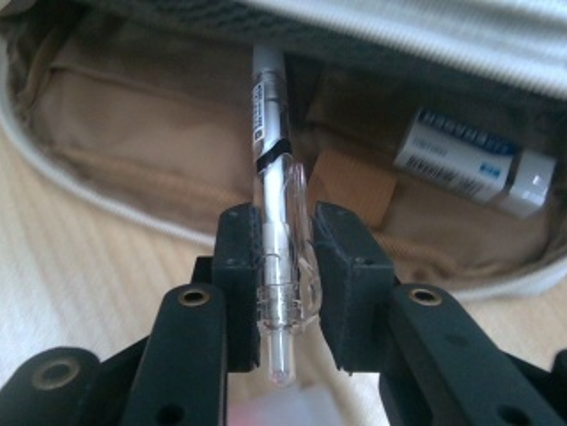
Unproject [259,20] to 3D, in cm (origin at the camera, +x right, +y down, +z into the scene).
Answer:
(-0.6, -5.0, 10.0)

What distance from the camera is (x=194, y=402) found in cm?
4.7

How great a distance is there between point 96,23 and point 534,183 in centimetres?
17.1

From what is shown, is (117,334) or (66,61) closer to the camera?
(117,334)

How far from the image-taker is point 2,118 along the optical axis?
4.99 inches

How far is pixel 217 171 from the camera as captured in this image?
0.438 ft

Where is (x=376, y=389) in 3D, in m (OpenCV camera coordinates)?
(0.027, 0.051, 0.115)

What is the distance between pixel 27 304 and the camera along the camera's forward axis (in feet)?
0.397

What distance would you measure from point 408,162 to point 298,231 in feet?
0.179

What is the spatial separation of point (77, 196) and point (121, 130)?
1.16 inches

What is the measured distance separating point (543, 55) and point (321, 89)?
0.071 metres

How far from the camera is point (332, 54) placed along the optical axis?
105mm

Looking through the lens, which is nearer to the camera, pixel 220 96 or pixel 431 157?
pixel 431 157

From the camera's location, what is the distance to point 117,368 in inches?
2.36

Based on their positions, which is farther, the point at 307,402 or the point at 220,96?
the point at 220,96

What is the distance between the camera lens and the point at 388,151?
130 millimetres

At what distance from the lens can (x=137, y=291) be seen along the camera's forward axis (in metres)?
0.124

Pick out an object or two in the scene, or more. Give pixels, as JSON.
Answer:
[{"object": "clear pen", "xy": [279, 203]}]
